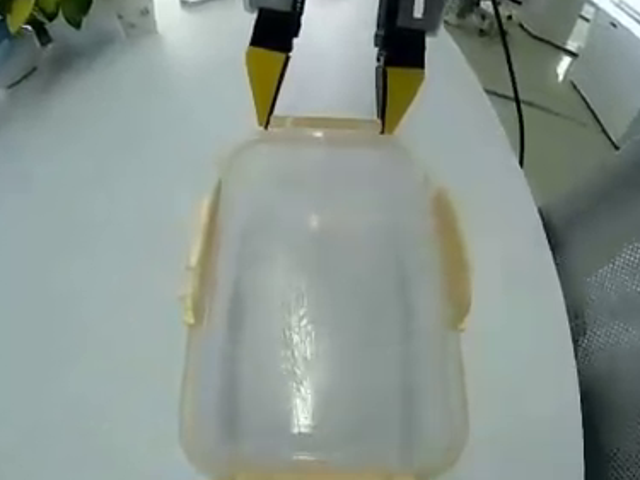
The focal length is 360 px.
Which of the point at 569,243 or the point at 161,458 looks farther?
the point at 569,243

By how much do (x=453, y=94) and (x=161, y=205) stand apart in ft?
1.03

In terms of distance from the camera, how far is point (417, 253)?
0.22m

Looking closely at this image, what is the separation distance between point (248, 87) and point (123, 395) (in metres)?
0.30

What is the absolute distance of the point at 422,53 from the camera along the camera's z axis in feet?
0.56

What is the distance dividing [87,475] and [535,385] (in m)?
0.29

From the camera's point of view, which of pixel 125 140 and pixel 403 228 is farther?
pixel 125 140

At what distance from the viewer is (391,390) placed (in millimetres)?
188

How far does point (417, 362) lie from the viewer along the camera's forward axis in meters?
0.20

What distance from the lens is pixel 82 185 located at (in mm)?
276

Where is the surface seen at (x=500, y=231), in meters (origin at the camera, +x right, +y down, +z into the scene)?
(0.140, -0.012, 0.257)

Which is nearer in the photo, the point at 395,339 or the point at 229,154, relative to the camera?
the point at 395,339

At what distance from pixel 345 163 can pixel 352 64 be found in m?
0.19

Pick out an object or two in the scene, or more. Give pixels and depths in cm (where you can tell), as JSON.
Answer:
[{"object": "black cable", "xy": [509, 58]}, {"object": "clear plastic container", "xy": [321, 306]}, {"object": "white table", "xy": [28, 340], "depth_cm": 19.5}]

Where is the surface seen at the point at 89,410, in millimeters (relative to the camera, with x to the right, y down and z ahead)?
(-146, 97, 173)

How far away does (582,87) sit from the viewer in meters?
2.00

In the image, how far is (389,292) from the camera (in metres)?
0.20

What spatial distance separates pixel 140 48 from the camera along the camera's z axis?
1.411 feet
